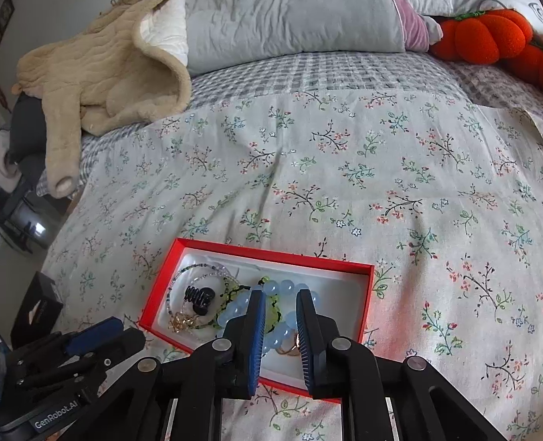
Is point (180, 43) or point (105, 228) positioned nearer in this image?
point (105, 228)

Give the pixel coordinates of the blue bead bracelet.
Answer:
(280, 286)

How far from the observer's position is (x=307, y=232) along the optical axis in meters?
0.246

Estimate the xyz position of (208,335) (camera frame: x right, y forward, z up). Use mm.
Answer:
(-52, 181, -92)

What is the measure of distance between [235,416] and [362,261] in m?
0.181

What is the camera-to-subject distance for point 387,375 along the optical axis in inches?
2.43

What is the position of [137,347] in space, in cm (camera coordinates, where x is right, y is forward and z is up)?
(-9.7, 14.1, -8.9)

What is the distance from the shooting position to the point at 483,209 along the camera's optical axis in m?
0.200

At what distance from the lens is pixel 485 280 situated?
0.533ft

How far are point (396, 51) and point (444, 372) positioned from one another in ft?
2.171

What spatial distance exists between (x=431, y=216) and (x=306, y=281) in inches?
6.01

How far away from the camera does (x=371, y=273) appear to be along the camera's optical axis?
148mm

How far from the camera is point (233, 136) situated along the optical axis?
14.96 inches

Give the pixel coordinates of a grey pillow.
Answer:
(291,4)

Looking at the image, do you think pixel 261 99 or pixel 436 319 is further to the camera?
pixel 261 99

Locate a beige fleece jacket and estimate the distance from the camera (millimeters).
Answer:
(120, 65), 646 millimeters

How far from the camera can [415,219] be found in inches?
8.67

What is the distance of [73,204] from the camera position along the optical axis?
0.563 m

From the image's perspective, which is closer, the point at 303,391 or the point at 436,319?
the point at 303,391

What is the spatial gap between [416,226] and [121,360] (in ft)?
0.912
